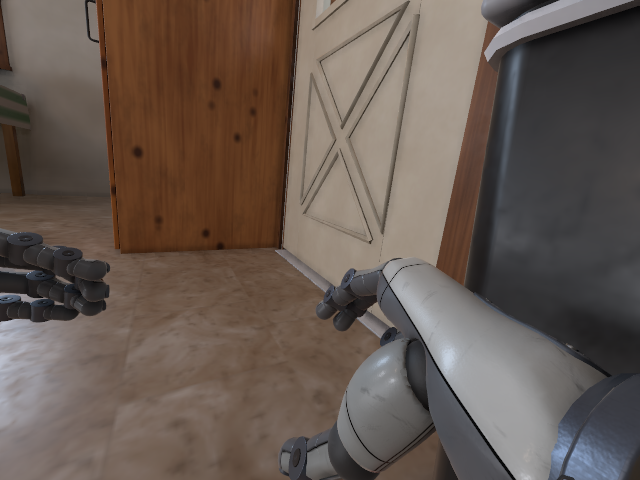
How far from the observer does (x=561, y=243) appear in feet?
0.637

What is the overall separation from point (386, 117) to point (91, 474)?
34.85 inches

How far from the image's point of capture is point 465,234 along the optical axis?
0.539m

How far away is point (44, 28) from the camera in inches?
82.17

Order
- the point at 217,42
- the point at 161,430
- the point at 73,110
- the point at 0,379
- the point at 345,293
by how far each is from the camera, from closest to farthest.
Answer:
1. the point at 345,293
2. the point at 161,430
3. the point at 0,379
4. the point at 217,42
5. the point at 73,110

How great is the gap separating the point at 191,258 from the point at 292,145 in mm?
684

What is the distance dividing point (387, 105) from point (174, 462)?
0.853m

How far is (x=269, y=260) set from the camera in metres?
1.254

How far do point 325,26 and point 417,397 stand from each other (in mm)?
1241

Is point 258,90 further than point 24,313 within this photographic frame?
Yes

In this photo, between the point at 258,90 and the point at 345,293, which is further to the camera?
the point at 258,90

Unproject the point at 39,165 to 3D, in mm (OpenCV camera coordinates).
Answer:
(-2322, -617, 2262)

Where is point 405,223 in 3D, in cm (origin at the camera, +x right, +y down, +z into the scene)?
(21.7, -4.2, 69.4)

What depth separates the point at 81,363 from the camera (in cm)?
53.5

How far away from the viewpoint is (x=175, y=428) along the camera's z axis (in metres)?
0.426

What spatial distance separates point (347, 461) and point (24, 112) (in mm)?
3175

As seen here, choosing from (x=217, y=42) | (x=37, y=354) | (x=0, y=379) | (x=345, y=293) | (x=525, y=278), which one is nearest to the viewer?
(x=345, y=293)

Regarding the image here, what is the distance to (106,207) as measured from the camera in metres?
2.063

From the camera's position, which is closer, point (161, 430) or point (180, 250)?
point (161, 430)

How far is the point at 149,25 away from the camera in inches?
39.47

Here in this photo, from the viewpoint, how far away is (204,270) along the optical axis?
105.9 centimetres

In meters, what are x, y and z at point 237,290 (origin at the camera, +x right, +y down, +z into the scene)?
(-0.277, 0.170, 0.919)

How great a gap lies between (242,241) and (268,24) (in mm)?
977
